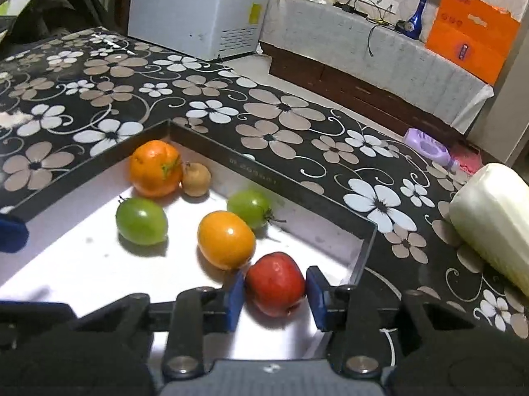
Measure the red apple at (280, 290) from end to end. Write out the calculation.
Physical span ≈ 2.8 cm
Opposite edges: (258, 260), (294, 308)
Span in pixels = √((294 - 258)² + (308 - 260)²) = 60 px
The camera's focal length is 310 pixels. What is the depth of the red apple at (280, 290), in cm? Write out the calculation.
Distance = focal length × physical span / span in pixels = 310 × 2.8 / 60 = 14.5 cm
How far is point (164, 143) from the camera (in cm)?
20.5
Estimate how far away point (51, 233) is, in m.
0.158
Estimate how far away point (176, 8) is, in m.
1.528
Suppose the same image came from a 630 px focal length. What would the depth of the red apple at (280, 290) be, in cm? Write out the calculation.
Distance = focal length × physical span / span in pixels = 630 × 2.8 / 60 = 29.4 cm
